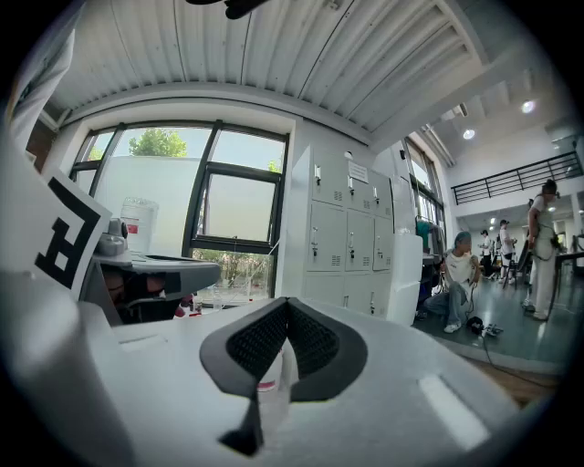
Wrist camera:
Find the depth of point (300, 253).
0.849m
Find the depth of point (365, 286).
0.925m
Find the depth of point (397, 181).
1.166m
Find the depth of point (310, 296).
0.789m
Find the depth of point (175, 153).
1.169m
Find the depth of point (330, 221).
0.866m
